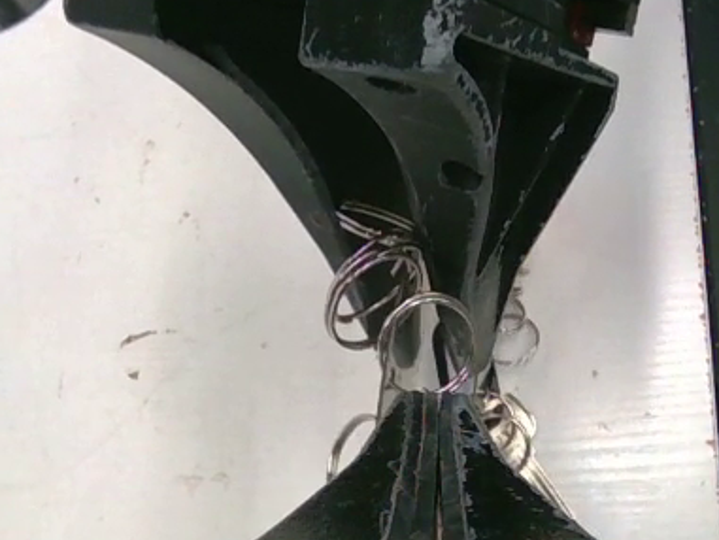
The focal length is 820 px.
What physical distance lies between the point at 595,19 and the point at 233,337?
21.6 centimetres

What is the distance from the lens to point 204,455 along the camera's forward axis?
33.2 cm

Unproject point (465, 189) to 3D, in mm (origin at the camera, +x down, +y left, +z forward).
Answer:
(-14, -19, 148)

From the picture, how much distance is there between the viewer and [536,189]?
19.3cm

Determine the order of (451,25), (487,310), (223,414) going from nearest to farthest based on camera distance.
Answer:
(451,25)
(487,310)
(223,414)

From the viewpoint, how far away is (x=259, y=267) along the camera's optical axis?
13.72 inches

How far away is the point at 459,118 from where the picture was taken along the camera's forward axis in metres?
0.13

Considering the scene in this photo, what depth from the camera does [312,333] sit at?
332 millimetres

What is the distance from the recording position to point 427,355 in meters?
0.19

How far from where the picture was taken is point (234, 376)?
0.34 m

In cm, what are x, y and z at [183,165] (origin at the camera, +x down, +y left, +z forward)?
(-4.6, 7.6, 37.6)

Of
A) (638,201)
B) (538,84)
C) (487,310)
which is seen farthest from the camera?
(638,201)

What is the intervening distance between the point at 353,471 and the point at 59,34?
1.230ft

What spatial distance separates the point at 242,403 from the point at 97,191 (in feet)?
0.41

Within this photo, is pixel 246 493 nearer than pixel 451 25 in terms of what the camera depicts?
No

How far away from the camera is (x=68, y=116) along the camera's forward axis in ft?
1.33

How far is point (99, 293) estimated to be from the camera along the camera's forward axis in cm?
37.2

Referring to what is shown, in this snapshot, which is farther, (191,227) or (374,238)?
(191,227)

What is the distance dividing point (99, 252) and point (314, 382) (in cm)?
12.2

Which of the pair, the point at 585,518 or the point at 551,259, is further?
the point at 551,259

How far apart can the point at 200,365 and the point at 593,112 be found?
21.1cm

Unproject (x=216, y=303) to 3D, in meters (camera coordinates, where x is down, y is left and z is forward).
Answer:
(0.014, 0.059, 0.351)

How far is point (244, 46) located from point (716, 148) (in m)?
0.22
